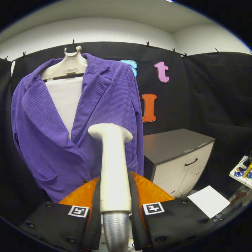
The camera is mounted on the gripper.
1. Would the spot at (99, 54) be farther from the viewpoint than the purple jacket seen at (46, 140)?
Yep
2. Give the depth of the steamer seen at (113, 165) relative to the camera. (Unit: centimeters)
11.6 centimeters
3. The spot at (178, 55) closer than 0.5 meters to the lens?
Nope
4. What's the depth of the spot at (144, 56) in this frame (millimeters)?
1028 millimeters
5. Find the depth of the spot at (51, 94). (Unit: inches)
11.0 inches
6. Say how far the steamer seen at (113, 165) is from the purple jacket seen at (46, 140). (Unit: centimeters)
26.5 centimeters
